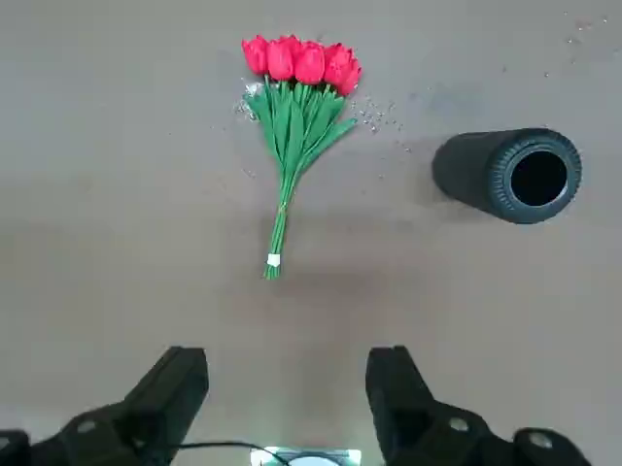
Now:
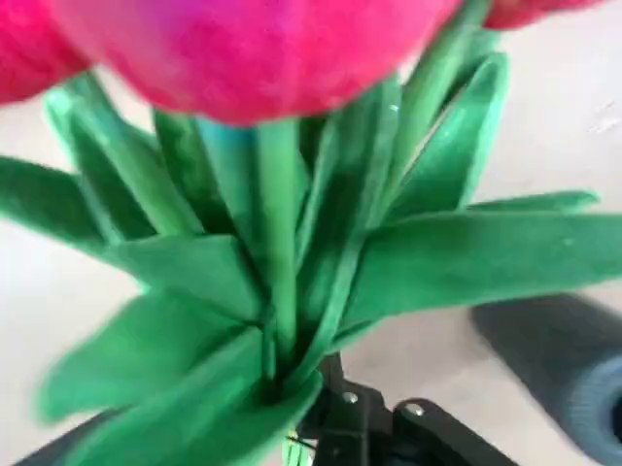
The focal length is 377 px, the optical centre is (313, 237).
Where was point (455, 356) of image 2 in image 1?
[412, 194]
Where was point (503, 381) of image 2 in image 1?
[441, 223]
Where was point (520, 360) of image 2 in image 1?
[467, 161]
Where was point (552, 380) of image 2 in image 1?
[487, 152]
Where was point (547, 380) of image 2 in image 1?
[484, 156]
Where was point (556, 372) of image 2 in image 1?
[491, 147]
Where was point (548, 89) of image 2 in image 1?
out of view
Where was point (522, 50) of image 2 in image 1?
out of view
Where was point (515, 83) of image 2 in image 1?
out of view
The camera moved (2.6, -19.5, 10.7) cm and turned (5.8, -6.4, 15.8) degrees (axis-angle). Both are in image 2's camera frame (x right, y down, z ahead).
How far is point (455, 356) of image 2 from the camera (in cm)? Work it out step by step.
In image 1: (412, 194)
Lens distortion: small
Without the rotation = (412, 194) rotated by (-5.8, 6.4, -15.8) degrees = (446, 199)
Disparity in y = 199 - 356 = -157 px
Pixels from centre = 199 - 237 = -38 px
Depth = (focal length × move down - pixels from centre × move ahead) / disparity = (377 × (-19.5) - (-38) × 10.7) / (-157) = (-7351.5 - (-406.6)) / (-157) = -6944.9 / (-157) = 44.2 cm
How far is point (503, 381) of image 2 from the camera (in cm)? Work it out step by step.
In image 1: (441, 223)
Lens distortion: small
Without the rotation = (441, 223) rotated by (-5.8, 6.4, -15.8) degrees = (485, 219)
Disparity in y = 219 - 381 = -162 px
Pixels from centre = 219 - 237 = -18 px
Depth = (focal length × move down - pixels from centre × move ahead) / disparity = (377 × (-19.5) - (-18) × 10.7) / (-162) = (-7351.5 - (-192.6)) / (-162) = -7158.9 / (-162) = 44.2 cm
